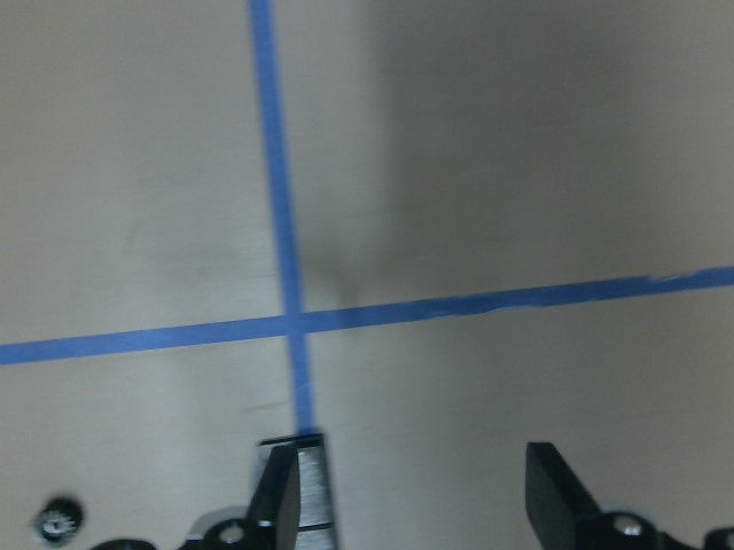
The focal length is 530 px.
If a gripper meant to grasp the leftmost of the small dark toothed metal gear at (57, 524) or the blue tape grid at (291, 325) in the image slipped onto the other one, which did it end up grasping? the blue tape grid
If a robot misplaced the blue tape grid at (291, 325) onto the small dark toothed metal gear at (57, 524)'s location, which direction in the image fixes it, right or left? right
